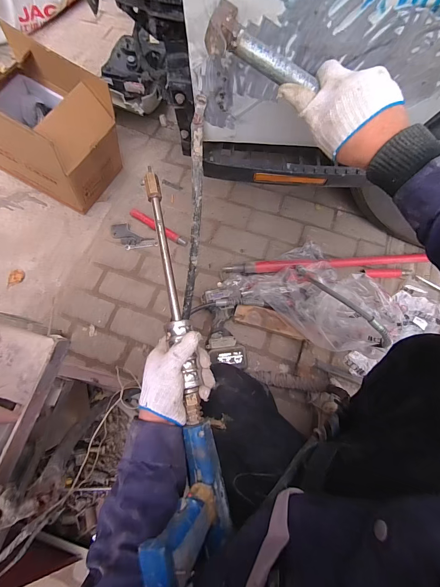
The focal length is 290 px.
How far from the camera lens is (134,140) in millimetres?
1201

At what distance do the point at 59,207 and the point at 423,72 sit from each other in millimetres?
1084

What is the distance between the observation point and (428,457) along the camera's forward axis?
0.407 m

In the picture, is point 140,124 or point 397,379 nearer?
point 397,379

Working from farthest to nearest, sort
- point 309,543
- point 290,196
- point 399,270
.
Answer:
point 290,196 > point 399,270 > point 309,543

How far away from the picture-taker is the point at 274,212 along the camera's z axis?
1.079 metres

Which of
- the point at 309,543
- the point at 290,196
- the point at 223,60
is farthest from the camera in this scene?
the point at 290,196

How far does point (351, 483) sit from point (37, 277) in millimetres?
1038

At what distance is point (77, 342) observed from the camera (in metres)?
0.931

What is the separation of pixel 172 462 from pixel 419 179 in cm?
45.4

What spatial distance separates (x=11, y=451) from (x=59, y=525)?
0.550 meters

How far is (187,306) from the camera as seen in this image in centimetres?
71.2

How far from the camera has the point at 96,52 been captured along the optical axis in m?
1.409

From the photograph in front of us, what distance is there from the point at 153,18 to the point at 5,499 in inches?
24.23

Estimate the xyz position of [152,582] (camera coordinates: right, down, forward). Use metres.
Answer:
(-0.068, 0.289, 0.293)

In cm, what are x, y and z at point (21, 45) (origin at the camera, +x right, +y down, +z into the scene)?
(-56.5, -70.7, 83.3)

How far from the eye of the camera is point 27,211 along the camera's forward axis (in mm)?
1040

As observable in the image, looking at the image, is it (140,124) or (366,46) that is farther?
(140,124)

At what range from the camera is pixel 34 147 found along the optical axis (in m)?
0.780

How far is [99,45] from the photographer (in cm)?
141.8

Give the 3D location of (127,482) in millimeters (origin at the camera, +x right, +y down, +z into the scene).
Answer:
(-114, 235, 363)

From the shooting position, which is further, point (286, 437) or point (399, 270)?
point (399, 270)

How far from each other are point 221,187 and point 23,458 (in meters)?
0.976
